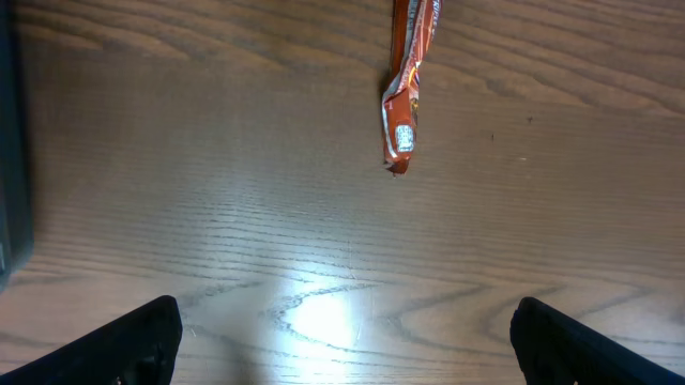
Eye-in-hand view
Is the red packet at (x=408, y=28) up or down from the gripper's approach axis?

Up

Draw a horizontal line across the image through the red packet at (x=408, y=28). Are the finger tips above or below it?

Below

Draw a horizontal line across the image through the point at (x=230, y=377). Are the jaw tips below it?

No

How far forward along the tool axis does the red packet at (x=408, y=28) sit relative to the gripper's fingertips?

21.4 centimeters

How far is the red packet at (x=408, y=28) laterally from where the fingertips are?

Right 4.7 centimeters

